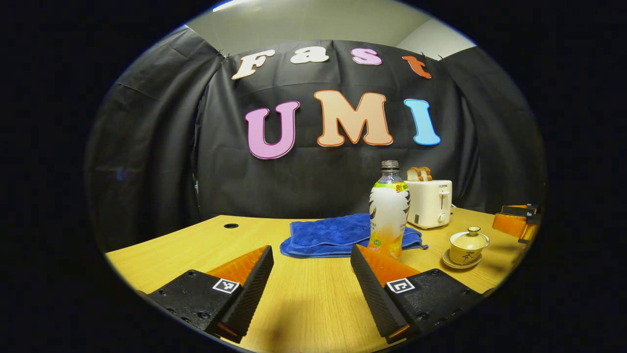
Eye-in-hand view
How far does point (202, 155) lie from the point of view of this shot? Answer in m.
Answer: ~0.671 m
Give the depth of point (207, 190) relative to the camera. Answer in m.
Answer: ~0.673 m
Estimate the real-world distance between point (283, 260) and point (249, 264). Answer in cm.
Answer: ~22.7 cm
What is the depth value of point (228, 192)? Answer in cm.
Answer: ~72.7 cm
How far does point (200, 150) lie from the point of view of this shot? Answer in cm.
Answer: ~66.9 cm
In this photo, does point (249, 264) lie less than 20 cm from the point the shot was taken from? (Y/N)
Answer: Y
